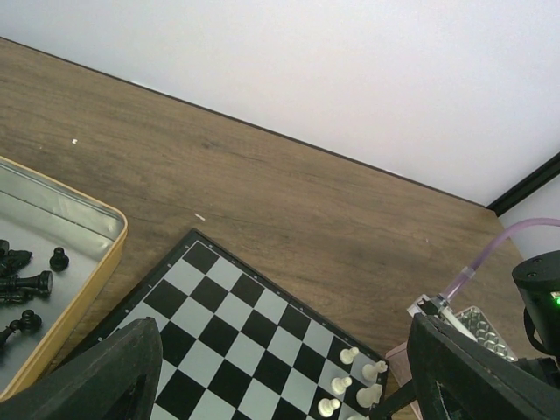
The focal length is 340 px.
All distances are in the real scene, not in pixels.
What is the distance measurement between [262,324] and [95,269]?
172 millimetres

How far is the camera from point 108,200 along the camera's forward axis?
0.395m

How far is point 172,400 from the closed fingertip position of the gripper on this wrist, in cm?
24.2

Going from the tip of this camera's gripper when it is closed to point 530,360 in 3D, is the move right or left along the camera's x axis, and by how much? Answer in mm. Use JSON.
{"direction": "right", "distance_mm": 188}

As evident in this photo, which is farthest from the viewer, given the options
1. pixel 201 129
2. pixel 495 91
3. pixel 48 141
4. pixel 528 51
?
pixel 495 91

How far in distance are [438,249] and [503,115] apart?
0.314 meters

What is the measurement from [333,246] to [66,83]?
45.2 cm

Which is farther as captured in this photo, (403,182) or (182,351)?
(403,182)

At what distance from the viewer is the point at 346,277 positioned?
48.5 centimetres

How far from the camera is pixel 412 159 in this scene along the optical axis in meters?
0.760

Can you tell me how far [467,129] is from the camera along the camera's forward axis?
71.0 cm

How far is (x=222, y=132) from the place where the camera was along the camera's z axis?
0.571 meters

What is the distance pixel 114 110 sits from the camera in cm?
49.2

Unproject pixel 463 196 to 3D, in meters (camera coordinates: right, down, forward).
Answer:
(0.458, -0.042, 0.868)

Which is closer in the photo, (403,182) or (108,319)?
(108,319)

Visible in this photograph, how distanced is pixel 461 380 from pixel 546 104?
818 millimetres

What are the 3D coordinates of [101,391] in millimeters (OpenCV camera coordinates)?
(-35, 35, 66)

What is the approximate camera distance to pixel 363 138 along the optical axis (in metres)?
0.706

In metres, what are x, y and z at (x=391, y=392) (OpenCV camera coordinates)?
(0.127, 0.211, 0.399)

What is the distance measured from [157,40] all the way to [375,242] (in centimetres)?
47.3

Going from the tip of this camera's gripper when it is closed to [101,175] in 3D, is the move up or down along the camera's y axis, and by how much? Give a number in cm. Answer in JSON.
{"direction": "up", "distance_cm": 8.0}

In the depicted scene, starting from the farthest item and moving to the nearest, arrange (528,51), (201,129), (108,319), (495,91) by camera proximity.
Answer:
(495,91) → (528,51) → (201,129) → (108,319)

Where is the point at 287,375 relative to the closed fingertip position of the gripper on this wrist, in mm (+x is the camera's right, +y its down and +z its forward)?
(3, 127, 245)

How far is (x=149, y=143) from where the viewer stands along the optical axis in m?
0.482

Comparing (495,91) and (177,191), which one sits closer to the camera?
(177,191)

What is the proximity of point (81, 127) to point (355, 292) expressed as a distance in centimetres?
42.9

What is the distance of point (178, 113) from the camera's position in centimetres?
55.1
